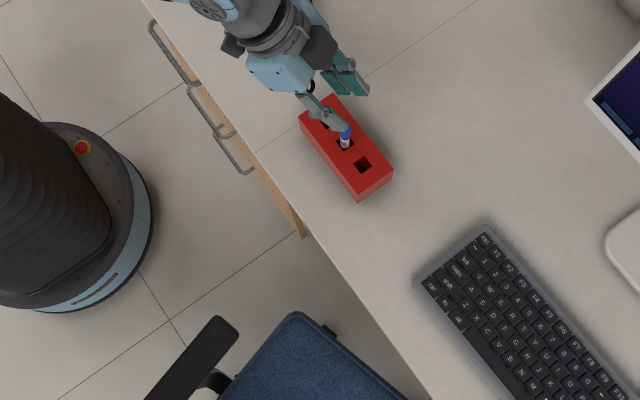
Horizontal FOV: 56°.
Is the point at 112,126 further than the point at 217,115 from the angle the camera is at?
Yes

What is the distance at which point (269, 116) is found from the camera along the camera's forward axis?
89.4cm

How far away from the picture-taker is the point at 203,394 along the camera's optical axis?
166.5cm

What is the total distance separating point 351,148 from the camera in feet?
2.703

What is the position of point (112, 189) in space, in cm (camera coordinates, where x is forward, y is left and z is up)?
(156.8, 54.2, 2.7)

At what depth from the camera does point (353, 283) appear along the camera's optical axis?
0.828 metres

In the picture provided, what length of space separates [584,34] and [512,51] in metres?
0.112

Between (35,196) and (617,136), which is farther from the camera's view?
(35,196)

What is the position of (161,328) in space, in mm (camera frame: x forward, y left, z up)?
(1714, 452, -367)

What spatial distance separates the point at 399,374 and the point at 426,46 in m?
1.034

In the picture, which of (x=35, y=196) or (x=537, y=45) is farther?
(x=35, y=196)

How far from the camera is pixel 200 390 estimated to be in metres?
1.668

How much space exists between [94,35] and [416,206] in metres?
1.507

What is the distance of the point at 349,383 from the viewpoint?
1215mm

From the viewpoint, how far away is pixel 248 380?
4.024 feet

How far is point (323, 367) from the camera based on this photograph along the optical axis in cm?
122.2

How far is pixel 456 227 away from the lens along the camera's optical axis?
2.761ft

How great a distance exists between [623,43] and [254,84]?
21.92 inches

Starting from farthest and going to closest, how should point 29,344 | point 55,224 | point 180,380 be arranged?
point 29,344
point 55,224
point 180,380

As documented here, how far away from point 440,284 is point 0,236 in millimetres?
856

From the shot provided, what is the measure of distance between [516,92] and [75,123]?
57.16 inches

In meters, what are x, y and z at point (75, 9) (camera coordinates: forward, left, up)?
(1.981, 0.806, 0.628)

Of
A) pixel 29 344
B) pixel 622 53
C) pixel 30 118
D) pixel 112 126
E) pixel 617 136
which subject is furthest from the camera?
pixel 112 126
